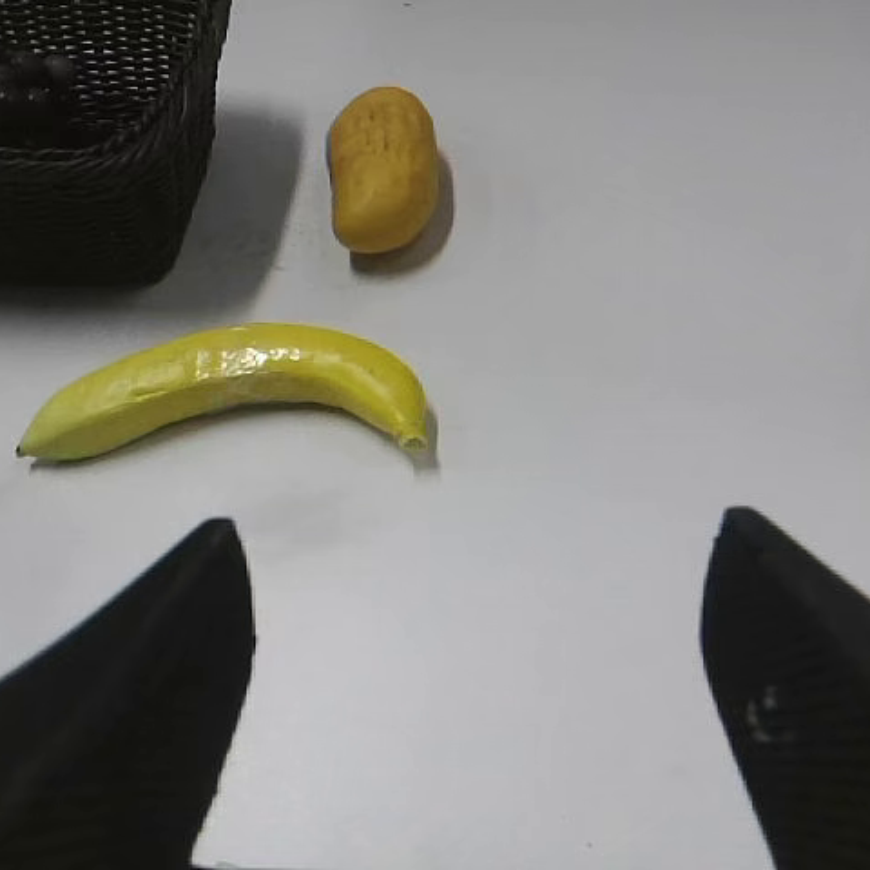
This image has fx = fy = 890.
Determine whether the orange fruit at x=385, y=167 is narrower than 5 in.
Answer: yes
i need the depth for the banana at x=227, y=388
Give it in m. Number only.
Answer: 0.419
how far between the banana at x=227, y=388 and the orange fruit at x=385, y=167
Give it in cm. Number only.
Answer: 15.3
